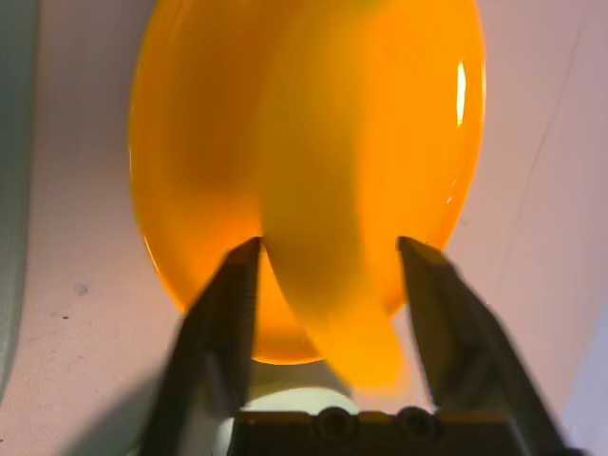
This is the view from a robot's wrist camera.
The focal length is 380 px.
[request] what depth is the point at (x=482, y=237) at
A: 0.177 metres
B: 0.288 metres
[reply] B
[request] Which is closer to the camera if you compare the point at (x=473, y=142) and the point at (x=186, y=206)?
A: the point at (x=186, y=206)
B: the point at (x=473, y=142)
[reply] A
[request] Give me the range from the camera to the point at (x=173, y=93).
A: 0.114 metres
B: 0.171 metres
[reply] A
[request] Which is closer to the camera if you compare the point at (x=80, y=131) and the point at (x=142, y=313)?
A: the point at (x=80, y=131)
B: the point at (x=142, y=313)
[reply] A
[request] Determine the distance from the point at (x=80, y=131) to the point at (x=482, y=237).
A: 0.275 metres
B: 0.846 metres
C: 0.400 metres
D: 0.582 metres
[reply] A
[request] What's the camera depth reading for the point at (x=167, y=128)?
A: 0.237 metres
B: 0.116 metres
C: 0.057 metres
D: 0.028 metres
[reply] B
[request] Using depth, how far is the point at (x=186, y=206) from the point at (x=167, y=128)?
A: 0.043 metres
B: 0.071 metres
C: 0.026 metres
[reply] C
